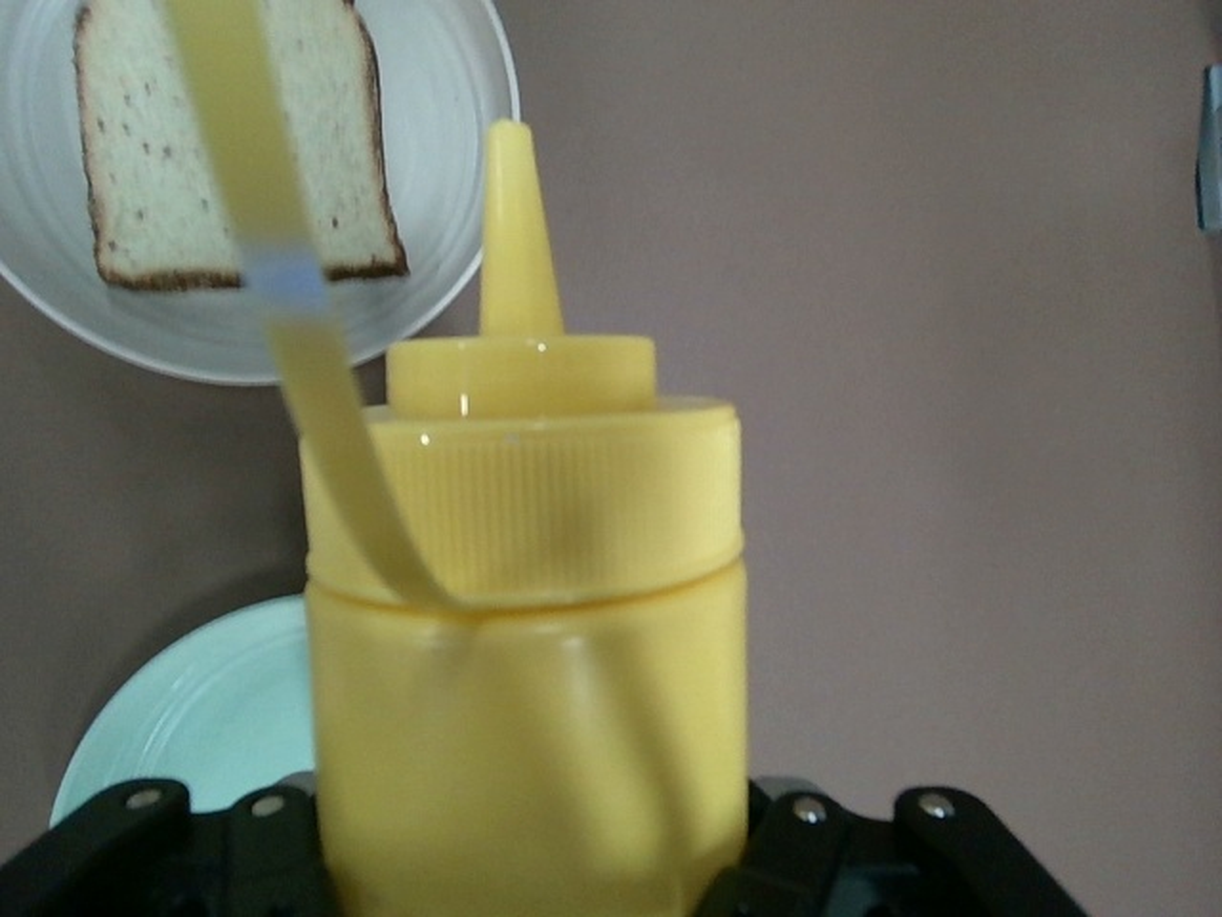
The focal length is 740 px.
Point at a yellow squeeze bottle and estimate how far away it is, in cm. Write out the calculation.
Location: (531, 740)
Endpoints: (309, 527), (738, 515)
Apparent size = √((738 − 309)² + (527 − 515)²) = 429 px
Real size ≈ 5.1 cm
Depth = focal length × real size / apparent size = 740 × 5.1 / 429 = 8.8 cm
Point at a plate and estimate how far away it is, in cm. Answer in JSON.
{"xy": [443, 48], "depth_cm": 28.6}
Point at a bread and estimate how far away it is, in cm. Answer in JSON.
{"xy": [163, 237], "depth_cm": 26.9}
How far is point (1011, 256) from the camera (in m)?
0.361
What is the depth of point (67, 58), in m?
0.264
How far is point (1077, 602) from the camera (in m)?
0.382
